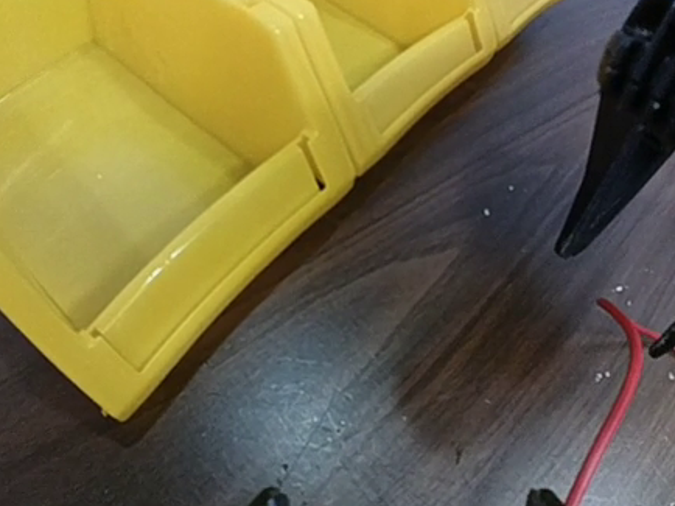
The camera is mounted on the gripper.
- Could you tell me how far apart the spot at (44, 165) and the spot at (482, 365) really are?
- 20.4 centimeters
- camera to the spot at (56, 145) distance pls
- 21.1 centimeters
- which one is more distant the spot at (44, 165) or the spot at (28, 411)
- the spot at (44, 165)
